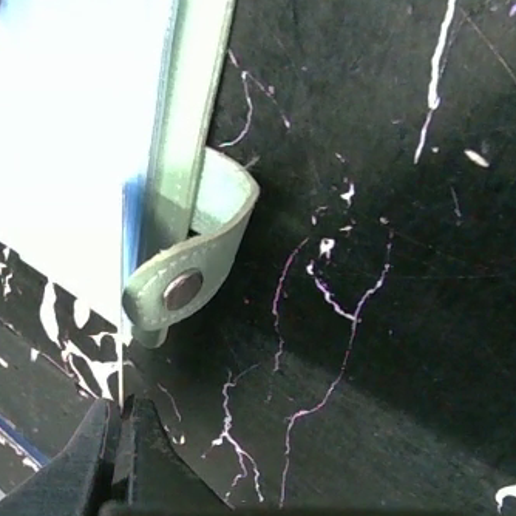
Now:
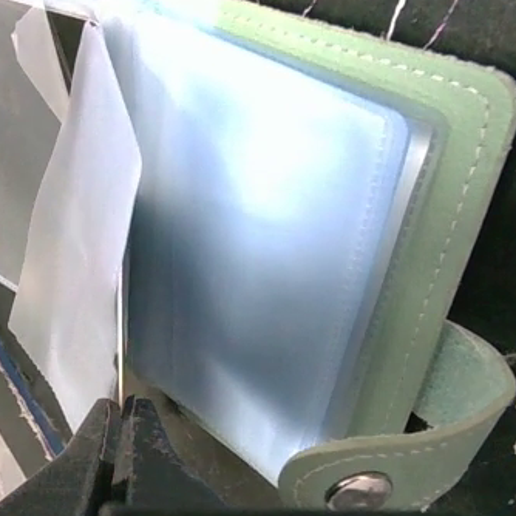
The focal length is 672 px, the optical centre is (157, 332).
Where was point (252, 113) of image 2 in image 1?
out of view
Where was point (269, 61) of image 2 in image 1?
out of view
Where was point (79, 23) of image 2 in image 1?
out of view
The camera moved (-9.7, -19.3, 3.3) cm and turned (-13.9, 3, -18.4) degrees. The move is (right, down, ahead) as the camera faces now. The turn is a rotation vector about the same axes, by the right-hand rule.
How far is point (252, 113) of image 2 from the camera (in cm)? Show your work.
In image 1: out of view, so can't triangulate
Depth: about 12.3 cm
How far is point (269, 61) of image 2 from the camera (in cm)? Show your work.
In image 1: out of view, so can't triangulate
Depth: about 11.5 cm
